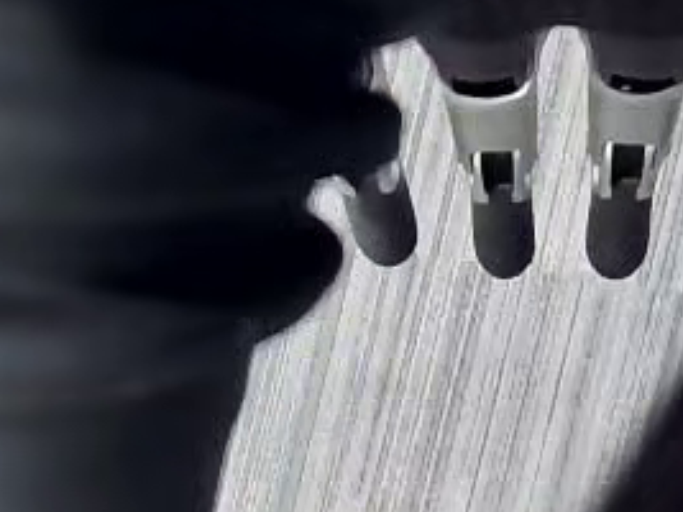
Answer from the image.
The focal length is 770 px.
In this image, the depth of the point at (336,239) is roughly 0.069 metres.
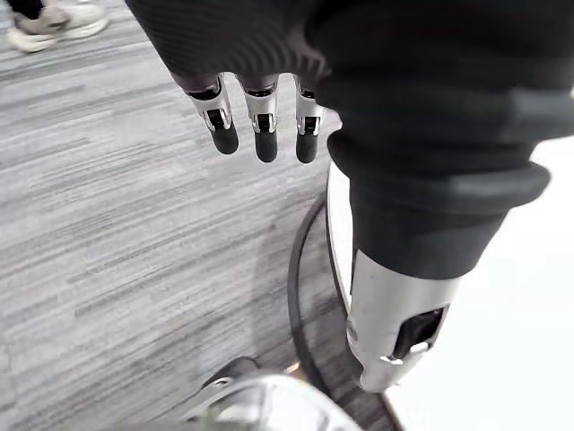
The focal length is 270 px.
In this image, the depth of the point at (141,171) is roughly 0.661 metres.
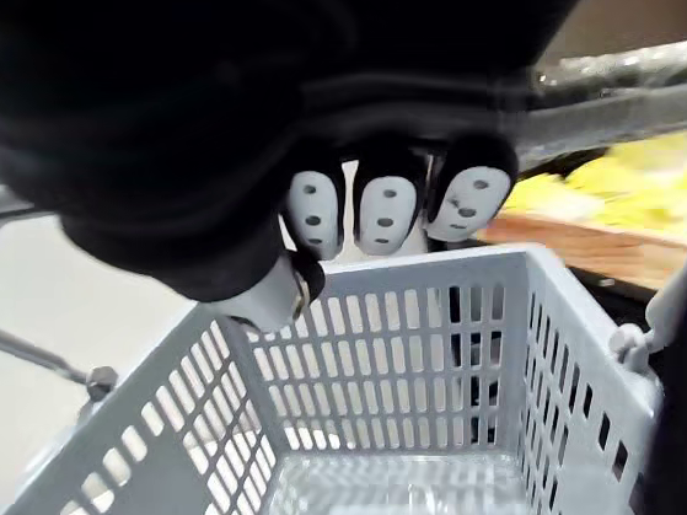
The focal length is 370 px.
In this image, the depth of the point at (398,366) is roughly 0.338 metres.
